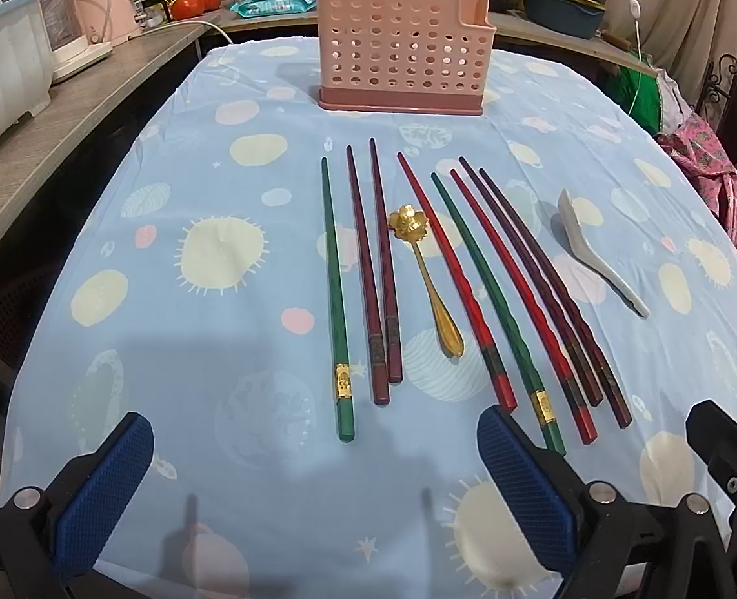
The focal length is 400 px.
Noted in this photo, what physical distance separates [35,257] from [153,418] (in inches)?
22.53

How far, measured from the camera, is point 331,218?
0.280 m

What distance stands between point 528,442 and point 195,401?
16.6 centimetres

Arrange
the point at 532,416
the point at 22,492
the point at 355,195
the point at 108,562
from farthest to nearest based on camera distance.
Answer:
the point at 355,195, the point at 532,416, the point at 108,562, the point at 22,492

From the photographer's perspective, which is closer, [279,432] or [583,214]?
[279,432]

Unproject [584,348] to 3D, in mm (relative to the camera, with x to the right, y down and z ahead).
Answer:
(138, 30, 224)

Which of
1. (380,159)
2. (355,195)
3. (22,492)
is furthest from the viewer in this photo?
(380,159)

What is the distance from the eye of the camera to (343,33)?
1.065ft

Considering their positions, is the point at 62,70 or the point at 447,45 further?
the point at 62,70

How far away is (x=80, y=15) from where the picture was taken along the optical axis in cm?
44.6

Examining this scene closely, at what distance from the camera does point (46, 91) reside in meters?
0.354

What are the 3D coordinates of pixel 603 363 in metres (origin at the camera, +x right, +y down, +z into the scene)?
(0.147, 0.039, 0.214)

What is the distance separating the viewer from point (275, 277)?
245 mm

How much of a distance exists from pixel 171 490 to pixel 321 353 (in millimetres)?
108

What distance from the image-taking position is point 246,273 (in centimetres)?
24.5

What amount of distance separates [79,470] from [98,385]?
154 millimetres

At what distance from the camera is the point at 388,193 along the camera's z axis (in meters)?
0.303

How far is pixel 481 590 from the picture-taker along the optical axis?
0.139 metres

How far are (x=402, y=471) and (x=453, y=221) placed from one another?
0.601 feet

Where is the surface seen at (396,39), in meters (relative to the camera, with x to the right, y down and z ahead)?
(0.036, -0.254, 0.329)

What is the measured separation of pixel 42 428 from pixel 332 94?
396mm

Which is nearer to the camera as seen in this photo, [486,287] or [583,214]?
[486,287]

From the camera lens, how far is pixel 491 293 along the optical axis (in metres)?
0.244
